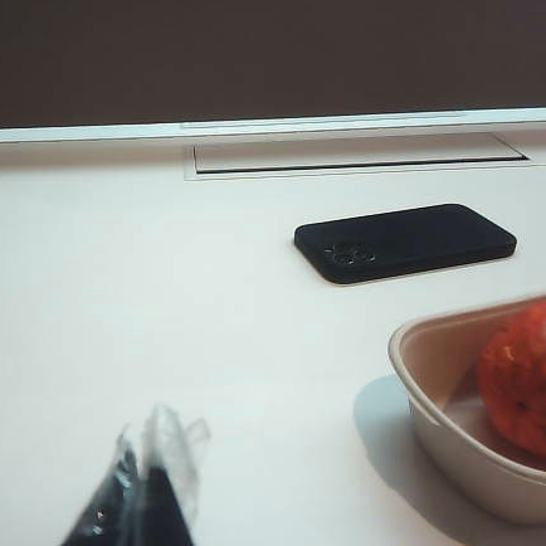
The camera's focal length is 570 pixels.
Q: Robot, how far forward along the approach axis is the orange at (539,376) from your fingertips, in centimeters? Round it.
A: About 13 cm, forward only.
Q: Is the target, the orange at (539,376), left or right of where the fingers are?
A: I'd say right.
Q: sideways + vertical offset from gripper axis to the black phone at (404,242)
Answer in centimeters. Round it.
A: Go 18 cm to the right and 14 cm down.
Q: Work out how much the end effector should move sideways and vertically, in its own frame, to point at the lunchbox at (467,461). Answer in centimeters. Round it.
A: Aligning the claw with the lunchbox at (467,461) in the tool frame takes 12 cm to the right and 12 cm down.
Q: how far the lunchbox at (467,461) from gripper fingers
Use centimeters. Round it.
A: 20 cm.
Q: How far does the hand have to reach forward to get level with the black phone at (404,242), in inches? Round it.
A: 13 in in the pointing direction.
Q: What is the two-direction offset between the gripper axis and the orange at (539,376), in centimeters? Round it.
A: The alignment correction needed for the orange at (539,376) in the end effector's frame is 16 cm to the right and 10 cm down.
